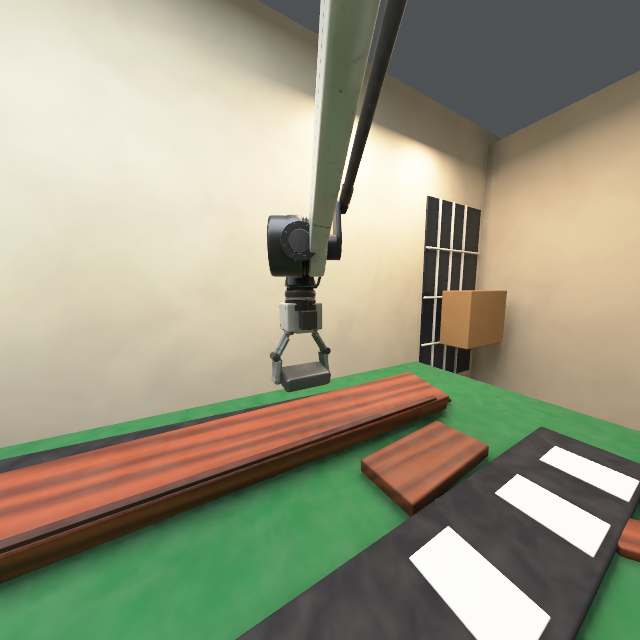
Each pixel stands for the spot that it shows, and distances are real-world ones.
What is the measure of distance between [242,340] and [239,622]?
3.093 ft

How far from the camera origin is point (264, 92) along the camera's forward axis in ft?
3.501

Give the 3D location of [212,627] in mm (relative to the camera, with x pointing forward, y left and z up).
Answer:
(271, 124, -354)

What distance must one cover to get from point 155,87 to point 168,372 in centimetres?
110.9

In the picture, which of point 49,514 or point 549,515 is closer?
point 49,514

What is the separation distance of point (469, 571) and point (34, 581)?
1.895 ft

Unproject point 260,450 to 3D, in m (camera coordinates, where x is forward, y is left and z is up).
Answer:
(0.483, 0.122, -0.268)

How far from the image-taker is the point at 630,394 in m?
1.337

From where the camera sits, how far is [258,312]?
1.160m

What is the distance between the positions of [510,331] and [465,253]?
0.700 meters

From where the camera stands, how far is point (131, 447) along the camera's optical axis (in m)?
0.467

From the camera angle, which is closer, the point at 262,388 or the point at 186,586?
the point at 186,586

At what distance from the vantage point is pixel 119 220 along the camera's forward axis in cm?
88.0

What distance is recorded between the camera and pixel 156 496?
1.238 feet

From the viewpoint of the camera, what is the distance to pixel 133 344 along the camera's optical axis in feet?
3.082

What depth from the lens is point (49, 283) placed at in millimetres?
811

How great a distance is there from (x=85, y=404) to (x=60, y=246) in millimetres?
579

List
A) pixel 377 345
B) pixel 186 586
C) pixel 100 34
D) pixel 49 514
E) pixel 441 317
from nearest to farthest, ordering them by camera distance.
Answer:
1. pixel 186 586
2. pixel 49 514
3. pixel 100 34
4. pixel 377 345
5. pixel 441 317

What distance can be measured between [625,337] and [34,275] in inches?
109.04

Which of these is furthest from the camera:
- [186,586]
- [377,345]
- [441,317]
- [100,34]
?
[441,317]

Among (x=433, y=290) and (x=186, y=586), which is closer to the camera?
(x=186, y=586)

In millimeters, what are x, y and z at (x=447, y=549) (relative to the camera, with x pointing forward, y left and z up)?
(333, -181, -325)

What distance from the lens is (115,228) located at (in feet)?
2.877
